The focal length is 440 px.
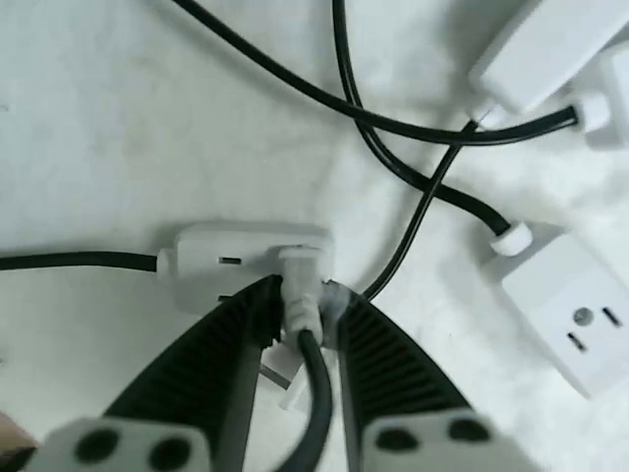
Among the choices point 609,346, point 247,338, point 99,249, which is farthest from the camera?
point 99,249

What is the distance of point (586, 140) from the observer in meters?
0.13

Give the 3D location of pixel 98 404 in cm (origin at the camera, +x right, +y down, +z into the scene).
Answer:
(-8.3, 6.2, 16.4)

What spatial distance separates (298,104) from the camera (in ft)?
0.46

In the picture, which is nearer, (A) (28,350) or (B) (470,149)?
(B) (470,149)

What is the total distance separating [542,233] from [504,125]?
0.04 m

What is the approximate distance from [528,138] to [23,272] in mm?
171

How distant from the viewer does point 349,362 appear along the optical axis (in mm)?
103

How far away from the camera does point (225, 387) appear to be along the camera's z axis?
0.09 m

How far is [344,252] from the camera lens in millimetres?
149

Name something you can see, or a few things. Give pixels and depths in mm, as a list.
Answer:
- outlet socket (232, 261): 144 mm
- white two-prong plug (295, 263): 132 mm

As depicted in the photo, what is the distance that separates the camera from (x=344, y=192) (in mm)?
145

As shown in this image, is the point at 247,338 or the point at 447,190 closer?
the point at 247,338

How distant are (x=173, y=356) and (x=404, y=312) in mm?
81

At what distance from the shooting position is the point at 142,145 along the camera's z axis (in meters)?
0.15

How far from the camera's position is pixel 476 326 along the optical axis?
0.495 feet

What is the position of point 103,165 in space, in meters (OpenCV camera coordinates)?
(-0.074, -0.024, 0.149)

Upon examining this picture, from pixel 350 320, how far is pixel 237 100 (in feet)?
0.26
